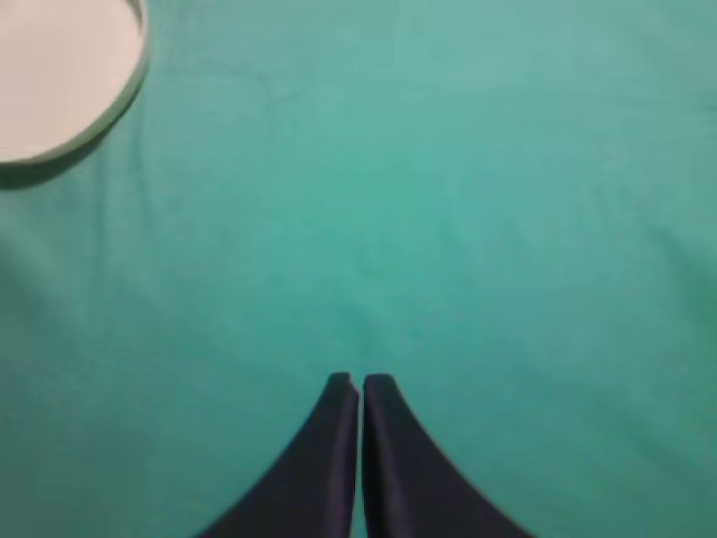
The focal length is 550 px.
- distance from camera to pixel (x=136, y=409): 325 millimetres.
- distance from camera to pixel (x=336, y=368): 314 millimetres.
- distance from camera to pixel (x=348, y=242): 338 millimetres.
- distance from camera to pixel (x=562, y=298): 301 millimetres.
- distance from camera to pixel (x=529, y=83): 346 millimetres.
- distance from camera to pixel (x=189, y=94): 400 millimetres.
